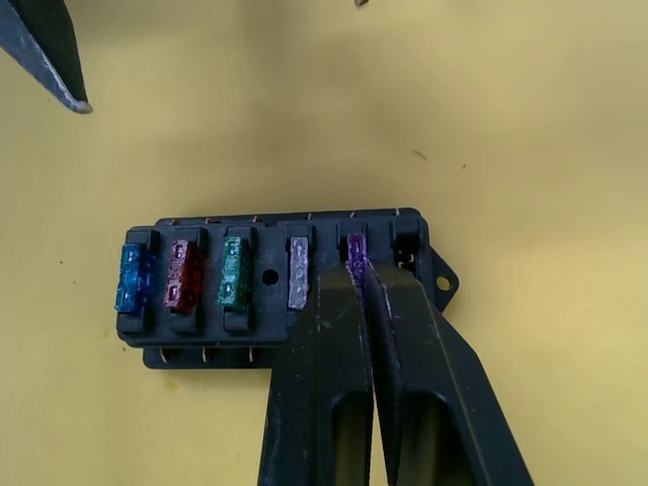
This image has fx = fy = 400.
- Are the camera and the spot at (500, 239) separated by more than 2 inches? Answer yes or no.
= yes
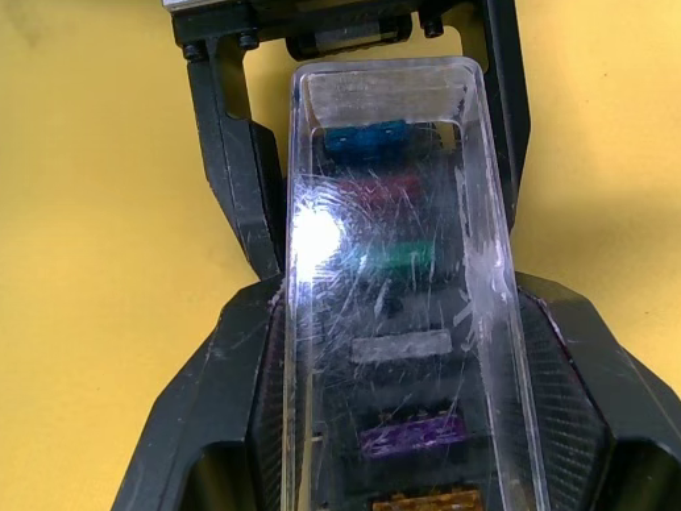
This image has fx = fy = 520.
- Are the camera and the spot at (7, 493) separated by more than 2.7 inches? Answer yes or no.
= yes
